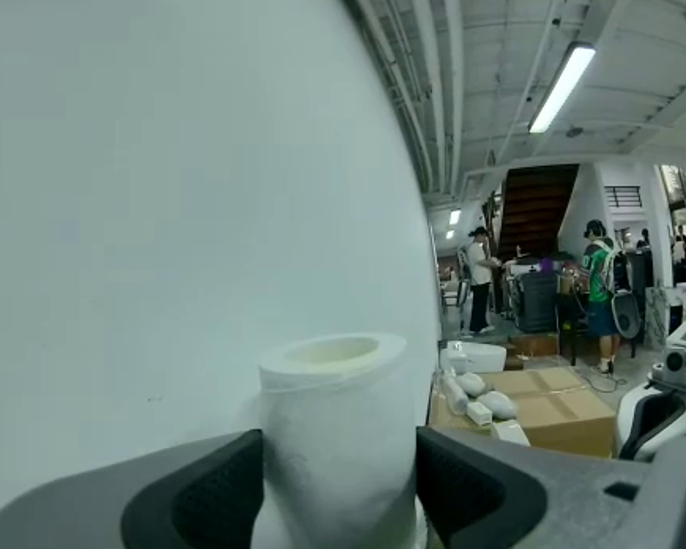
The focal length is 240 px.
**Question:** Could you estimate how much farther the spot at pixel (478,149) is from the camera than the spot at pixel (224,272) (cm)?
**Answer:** 289.0

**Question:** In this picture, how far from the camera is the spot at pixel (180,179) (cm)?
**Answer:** 10.2

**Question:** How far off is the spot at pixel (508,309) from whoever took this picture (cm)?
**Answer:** 408.8

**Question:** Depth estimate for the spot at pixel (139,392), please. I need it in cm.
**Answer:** 6.5

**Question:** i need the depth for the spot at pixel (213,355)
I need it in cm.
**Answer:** 10.1

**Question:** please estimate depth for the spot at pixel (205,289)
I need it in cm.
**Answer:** 10.6

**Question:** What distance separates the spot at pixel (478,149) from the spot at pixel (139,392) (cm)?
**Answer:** 398.9

